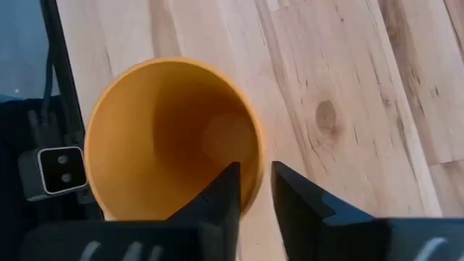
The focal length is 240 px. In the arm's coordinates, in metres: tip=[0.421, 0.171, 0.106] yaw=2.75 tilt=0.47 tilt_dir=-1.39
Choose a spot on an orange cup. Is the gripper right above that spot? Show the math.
Orange cup: pixel (175, 127)
Going straight down, the gripper lands at: (258, 170)
Error right in the picture ≈ -0.062 m
Error up in the picture ≈ 0.023 m
Picture right, in the arm's axes = (cos(yaw), sin(yaw)) = (cos(2.75), sin(2.75)) = (-0.924, 0.382)
Picture up, in the arm's axes = (-sin(yaw), cos(yaw)) = (-0.382, -0.924)
Move = error right × picture right + error up × picture up = -0.062 × (-0.924, 0.382) + 0.023 × (-0.382, -0.924) = (0.049, -0.045) m
New position = tip + move = (0.421, 0.171) + (0.049, -0.045) = (0.470, 0.126) m
Distance to move = √(0.049² + (-0.045)²) = 0.067 m
Lined up (within 0.02 m)? 0.067 ≥ 0.02, so no
